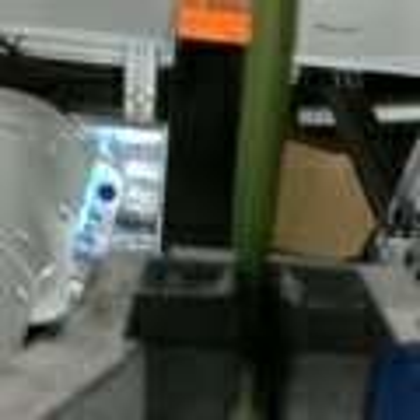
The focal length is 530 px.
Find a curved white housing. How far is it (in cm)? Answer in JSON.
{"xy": [36, 236], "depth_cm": 34.3}
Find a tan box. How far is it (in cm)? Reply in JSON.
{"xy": [323, 204], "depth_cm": 121.6}
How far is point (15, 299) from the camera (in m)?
0.30
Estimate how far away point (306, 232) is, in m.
1.25
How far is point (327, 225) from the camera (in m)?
1.23
